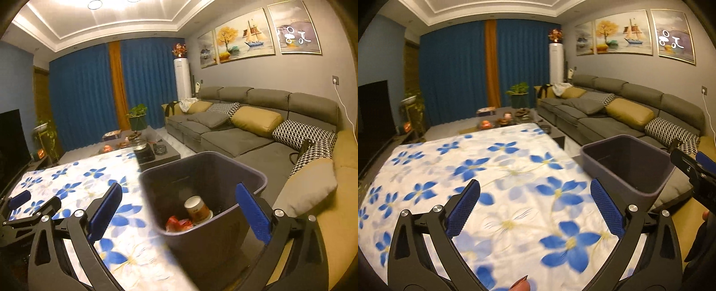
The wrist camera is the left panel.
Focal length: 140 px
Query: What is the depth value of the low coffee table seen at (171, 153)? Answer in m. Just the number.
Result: 1.13
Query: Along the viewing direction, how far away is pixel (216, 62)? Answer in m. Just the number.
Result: 2.30
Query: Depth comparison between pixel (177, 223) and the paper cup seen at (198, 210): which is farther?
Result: paper cup seen at (198, 210)
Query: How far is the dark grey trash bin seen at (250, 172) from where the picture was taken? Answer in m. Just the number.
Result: 0.27
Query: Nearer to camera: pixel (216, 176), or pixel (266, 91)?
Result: pixel (216, 176)
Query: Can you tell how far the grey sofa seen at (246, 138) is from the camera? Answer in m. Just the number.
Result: 1.29
